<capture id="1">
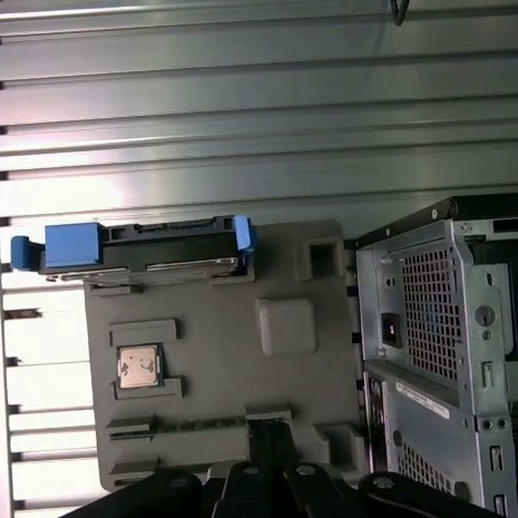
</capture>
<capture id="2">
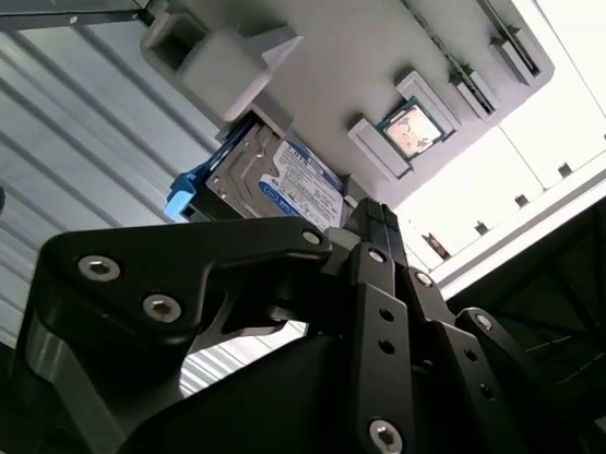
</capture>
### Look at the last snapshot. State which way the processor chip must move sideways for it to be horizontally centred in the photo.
Left.

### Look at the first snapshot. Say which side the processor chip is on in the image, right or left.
Left.

